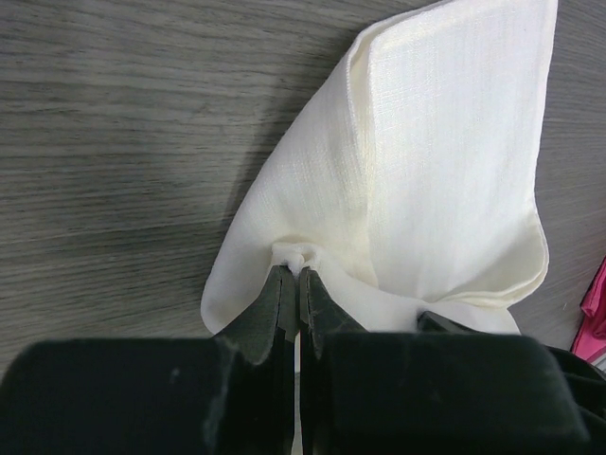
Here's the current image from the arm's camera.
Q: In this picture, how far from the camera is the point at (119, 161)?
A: ~11.7 cm.
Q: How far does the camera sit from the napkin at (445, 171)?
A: ~20.7 cm.
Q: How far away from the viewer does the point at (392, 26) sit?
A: ~15.8 cm.
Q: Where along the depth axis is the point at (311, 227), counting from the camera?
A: ~16.3 cm.
